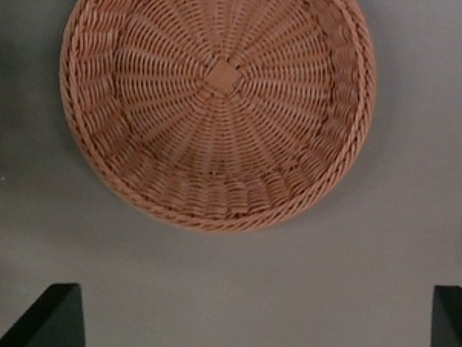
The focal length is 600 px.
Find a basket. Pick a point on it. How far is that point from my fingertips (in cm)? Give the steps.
Where the fingertips would meet: pixel (262, 294), depth ≈ 16.3 cm
Basket: pixel (218, 79), depth ≈ 59.3 cm
Forward = object depth - fingertip depth = 59.3 - 16.3 = 43.0 cm
Right of the fingertips ≈ -7.5 cm
Down from the fingertips ≈ -7.7 cm
Total distance = √(forward² + right² + down²) = √(43.0² + (-7.5)² + (-7.7)²) = 44.3 cm
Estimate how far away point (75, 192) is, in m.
0.63
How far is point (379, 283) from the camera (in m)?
0.65
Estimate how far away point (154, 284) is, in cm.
65.1
